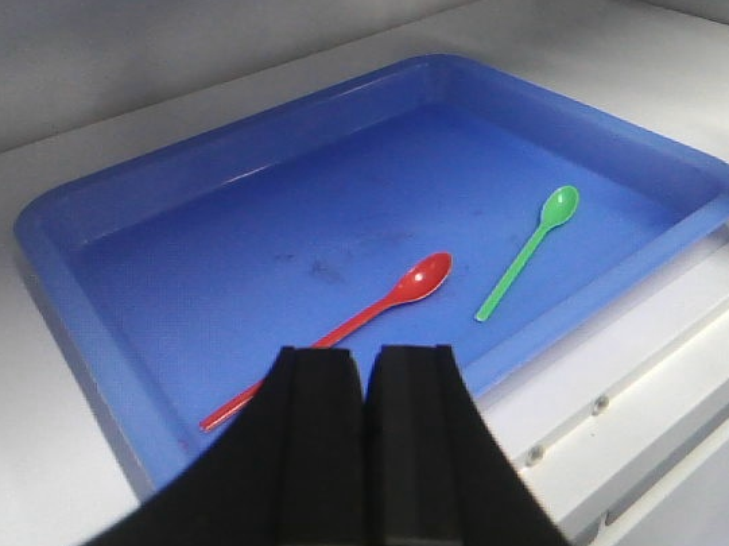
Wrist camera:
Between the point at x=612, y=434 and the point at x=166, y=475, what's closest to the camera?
The point at x=166, y=475
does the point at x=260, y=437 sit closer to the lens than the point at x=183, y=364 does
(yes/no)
Yes
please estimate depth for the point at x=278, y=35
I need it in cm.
About 58.0 centimeters
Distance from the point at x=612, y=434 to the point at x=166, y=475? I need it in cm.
About 17.7 centimeters
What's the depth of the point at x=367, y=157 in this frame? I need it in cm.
About 44.4 centimeters
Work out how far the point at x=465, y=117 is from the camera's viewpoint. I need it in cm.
About 47.8 centimeters
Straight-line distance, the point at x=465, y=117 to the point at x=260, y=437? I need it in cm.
About 42.4 centimeters
